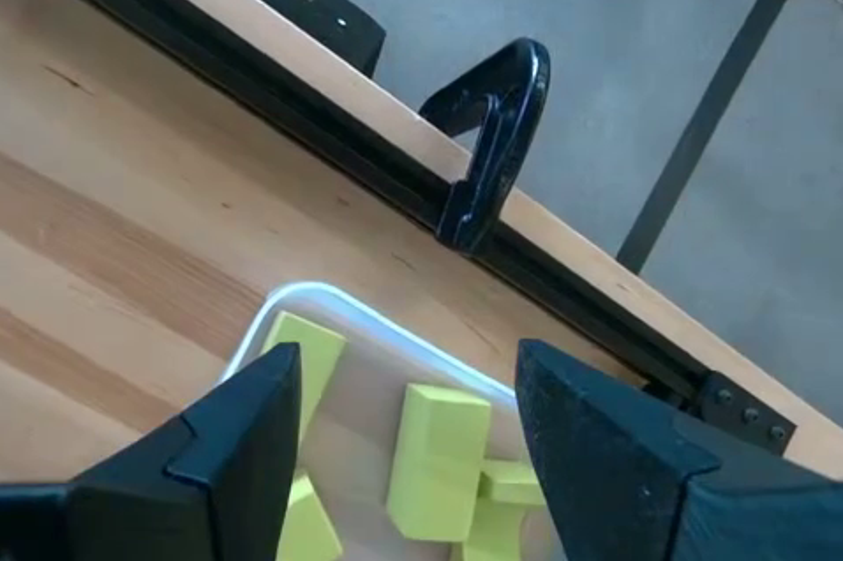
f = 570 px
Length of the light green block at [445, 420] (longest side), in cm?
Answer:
around 6.6cm
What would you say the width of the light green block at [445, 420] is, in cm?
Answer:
around 3.9cm
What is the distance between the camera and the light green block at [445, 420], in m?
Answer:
around 0.249m
